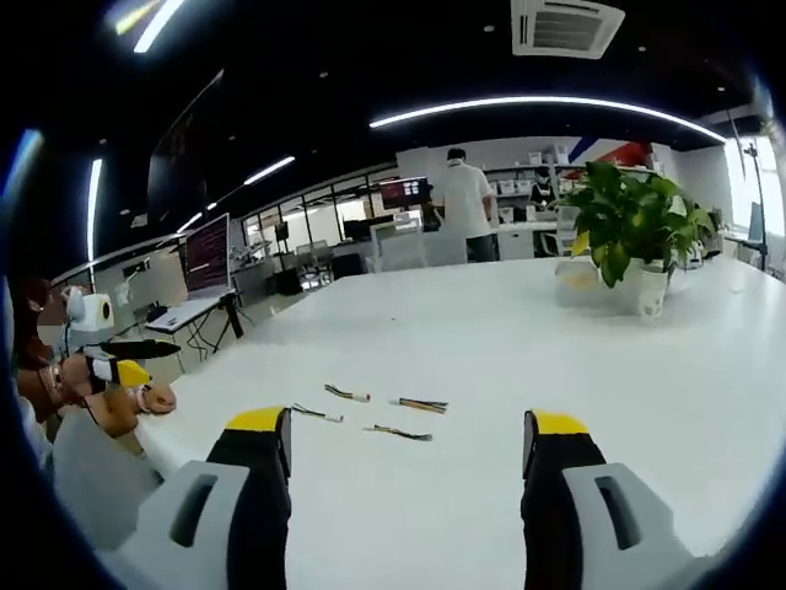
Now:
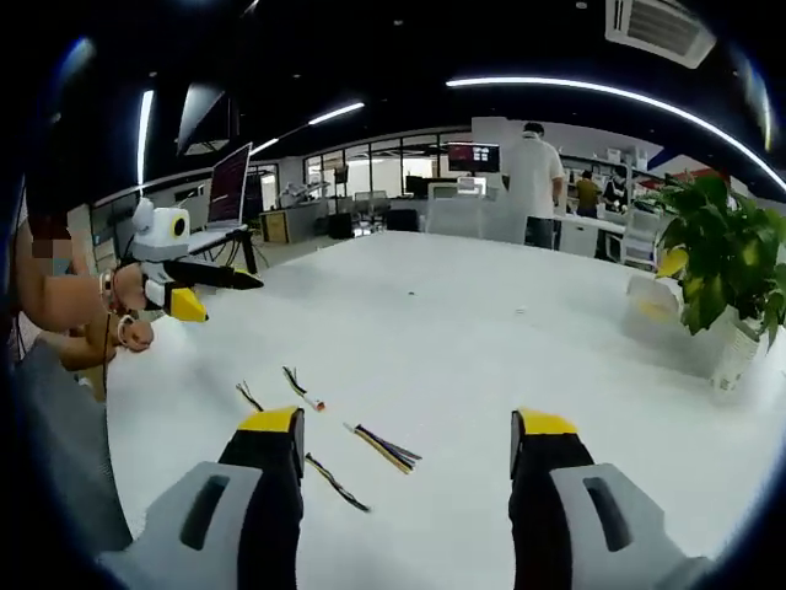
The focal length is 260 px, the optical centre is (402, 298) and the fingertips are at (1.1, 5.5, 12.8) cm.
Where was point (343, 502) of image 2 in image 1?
[406, 441]
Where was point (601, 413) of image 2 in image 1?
[558, 365]
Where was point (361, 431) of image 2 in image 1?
[403, 400]
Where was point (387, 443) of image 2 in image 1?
[421, 402]
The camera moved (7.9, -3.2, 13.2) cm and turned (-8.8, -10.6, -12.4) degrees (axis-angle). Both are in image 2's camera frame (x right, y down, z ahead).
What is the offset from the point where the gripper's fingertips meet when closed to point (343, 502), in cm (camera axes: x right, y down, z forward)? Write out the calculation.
Match in image 1: (406, 441)
Lens distortion: too large to triangulate
Depth ≈ 15.3 cm
Right of the camera ≈ -4.6 cm
Down from the camera ≈ 15.8 cm
From the fingertips = (right, down, depth) - fingertips = (-4.6, 15.8, 15.3) - (1.1, 5.5, 12.8) = (-5.7, 10.3, 2.5) cm
Between the fingers? no
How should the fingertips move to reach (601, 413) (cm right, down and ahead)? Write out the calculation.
Match in image 1: (558, 365)
Lens distortion: too large to triangulate
Depth ≈ 20.2 cm
Right of the camera ≈ 21.8 cm
Down from the camera ≈ 12.6 cm
From the fingertips = (right, down, depth) - fingertips = (21.8, 12.6, 20.2) - (1.1, 5.5, 12.8) = (20.7, 7.1, 7.4) cm
Between the fingers? no
